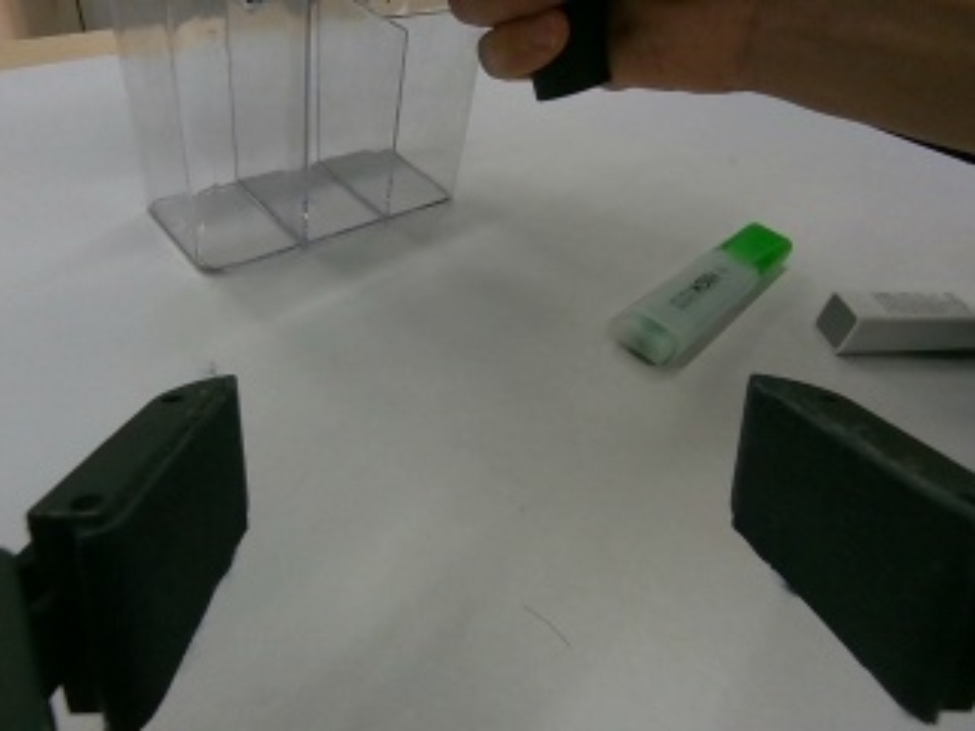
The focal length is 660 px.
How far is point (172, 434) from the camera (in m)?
0.079
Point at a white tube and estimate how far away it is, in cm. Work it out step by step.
Position in the image: (936, 321)
Endpoints: (933, 294), (934, 352)
Size in the image = √((934 - 933)² + (352 - 294)²) = 58 px
Real size ≈ 2.4 cm
Depth = focal length · real size / size in the image = 660 · 2.4 / 58 = 27.3 cm
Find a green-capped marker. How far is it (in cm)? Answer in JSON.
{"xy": [705, 290], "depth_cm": 26.2}
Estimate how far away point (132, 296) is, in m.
0.234
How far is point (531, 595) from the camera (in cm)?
17.2
